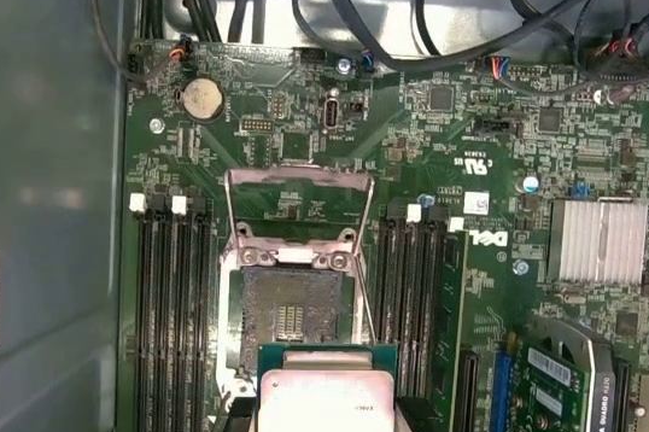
The span of the silver heatsink at [596, 237] from edge to edge is 4.6 centimetres.
The estimated depth of the silver heatsink at [596, 237] from the camera is 24.2 centimetres.
